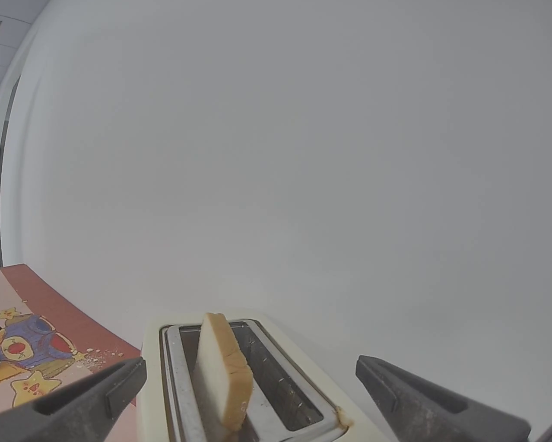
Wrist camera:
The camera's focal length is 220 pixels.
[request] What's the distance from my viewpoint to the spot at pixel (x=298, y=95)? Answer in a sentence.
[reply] It's about 237 millimeters away.
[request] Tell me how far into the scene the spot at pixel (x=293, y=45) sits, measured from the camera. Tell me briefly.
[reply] Somewhere near 239 millimeters.
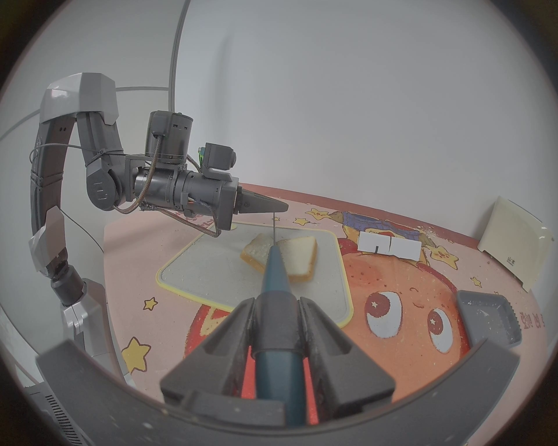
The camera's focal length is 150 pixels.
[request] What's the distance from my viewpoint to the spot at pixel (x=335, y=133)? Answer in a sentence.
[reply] It's about 423 millimeters away.
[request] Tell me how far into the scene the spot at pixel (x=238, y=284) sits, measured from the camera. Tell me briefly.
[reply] Somewhere near 176 millimeters.
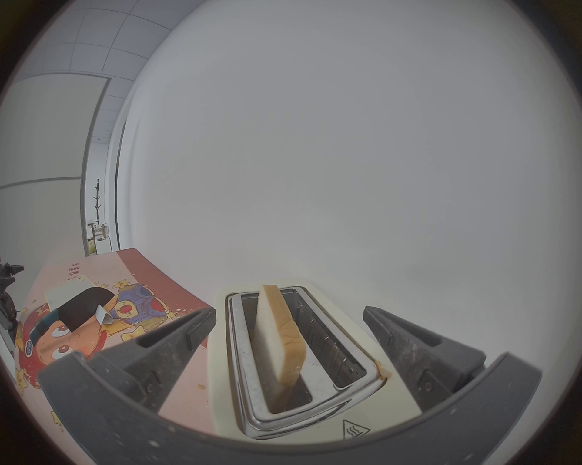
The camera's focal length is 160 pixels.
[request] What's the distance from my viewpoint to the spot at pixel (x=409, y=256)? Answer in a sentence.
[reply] It's about 162 millimeters away.
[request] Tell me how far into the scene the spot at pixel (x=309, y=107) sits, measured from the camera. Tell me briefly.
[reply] Somewhere near 194 millimeters.
